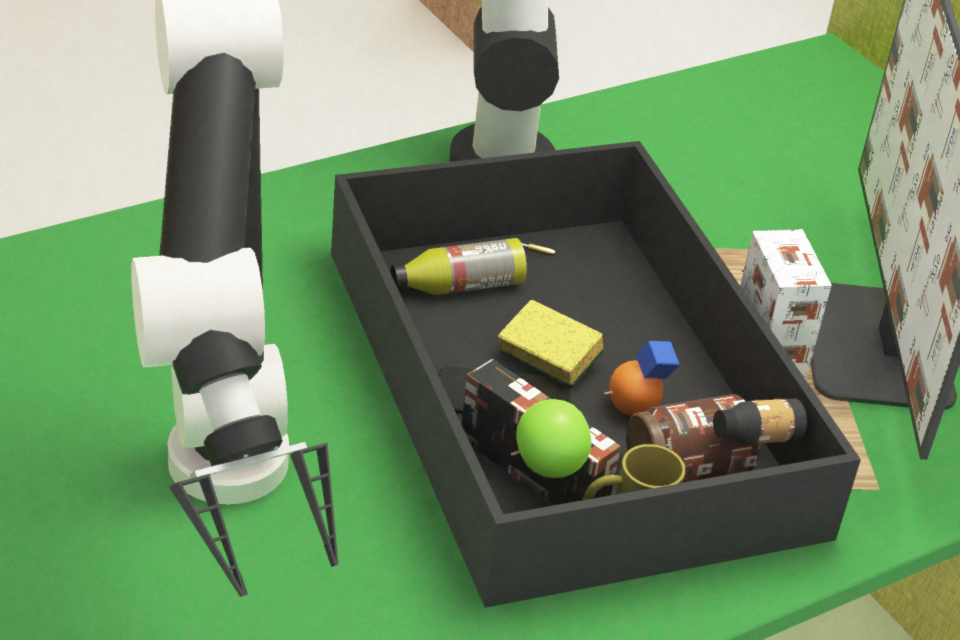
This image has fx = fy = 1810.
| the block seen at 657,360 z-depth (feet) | 6.6 |
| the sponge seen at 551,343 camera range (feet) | 6.8 |
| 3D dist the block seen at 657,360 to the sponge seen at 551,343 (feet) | 0.5 |
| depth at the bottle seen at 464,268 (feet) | 7.1 |
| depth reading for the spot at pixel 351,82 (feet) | 13.9 |
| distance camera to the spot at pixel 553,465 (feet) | 5.9 |
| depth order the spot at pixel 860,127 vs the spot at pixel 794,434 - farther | spot at pixel 860,127 |
